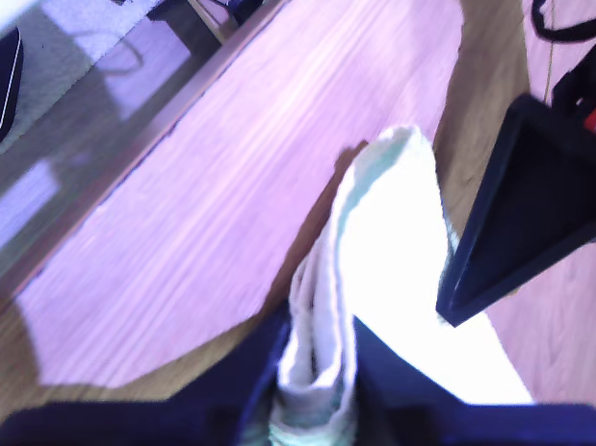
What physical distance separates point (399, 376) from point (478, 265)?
0.294 ft

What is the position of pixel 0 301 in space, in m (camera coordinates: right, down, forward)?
(-0.059, 0.016, 0.088)

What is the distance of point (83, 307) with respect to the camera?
0.317 feet

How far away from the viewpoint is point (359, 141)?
155 millimetres

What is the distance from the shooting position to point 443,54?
189 millimetres

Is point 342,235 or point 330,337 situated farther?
point 342,235

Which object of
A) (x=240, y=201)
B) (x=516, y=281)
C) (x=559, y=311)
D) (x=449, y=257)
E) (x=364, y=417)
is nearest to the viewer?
(x=364, y=417)

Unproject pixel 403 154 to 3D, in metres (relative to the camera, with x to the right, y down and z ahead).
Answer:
(0.038, -0.025, 0.156)

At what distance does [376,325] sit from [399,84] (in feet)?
0.30

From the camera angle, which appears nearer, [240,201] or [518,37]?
[240,201]

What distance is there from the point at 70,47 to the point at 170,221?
697 millimetres

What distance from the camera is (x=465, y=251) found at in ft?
0.53

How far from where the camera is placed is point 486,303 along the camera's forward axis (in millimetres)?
160

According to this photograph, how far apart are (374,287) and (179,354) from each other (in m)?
0.07

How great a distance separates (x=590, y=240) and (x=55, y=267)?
0.15 meters

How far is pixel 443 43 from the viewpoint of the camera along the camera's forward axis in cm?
18.9

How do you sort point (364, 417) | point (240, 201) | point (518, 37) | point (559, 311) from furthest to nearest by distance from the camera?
point (559, 311) → point (518, 37) → point (240, 201) → point (364, 417)

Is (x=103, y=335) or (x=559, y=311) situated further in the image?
(x=559, y=311)

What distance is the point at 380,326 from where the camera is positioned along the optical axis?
5.89 inches

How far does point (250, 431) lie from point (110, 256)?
50mm

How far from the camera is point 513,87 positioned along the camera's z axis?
0.778ft

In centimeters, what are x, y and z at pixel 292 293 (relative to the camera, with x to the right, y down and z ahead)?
(-0.2, 2.1, 12.8)

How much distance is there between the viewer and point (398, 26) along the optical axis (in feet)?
0.55
